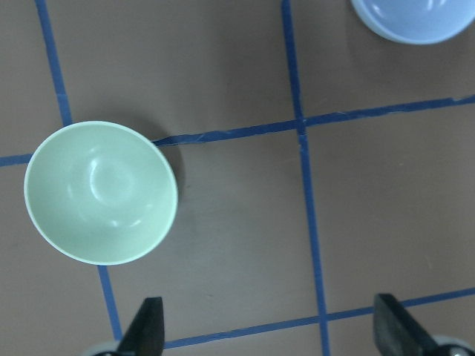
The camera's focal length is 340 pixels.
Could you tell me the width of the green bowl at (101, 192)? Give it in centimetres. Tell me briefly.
Approximately 13.6 cm.
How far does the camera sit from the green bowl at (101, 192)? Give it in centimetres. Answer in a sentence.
It's 35.8 cm away.
